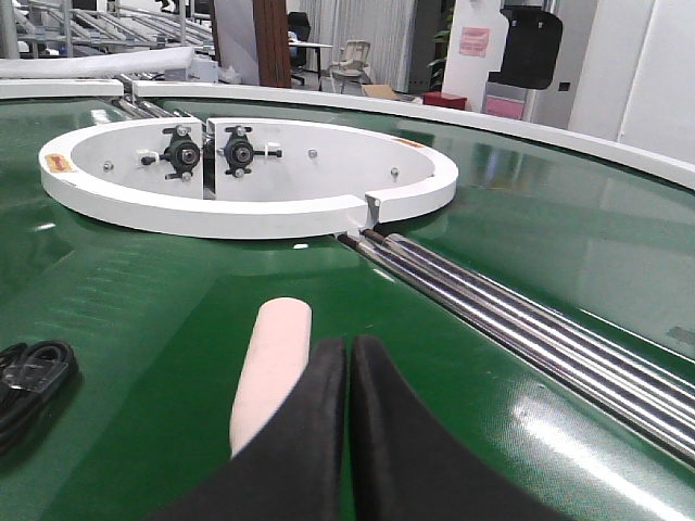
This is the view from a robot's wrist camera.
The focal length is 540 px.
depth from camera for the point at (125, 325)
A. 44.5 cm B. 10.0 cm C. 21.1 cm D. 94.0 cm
A.

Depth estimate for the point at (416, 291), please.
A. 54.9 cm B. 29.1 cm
A.

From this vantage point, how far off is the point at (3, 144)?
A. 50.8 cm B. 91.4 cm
B.

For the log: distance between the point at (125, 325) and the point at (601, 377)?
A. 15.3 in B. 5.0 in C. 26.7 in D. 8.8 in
A.

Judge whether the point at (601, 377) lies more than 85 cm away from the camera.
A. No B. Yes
A.

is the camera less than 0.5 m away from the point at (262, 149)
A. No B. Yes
A.

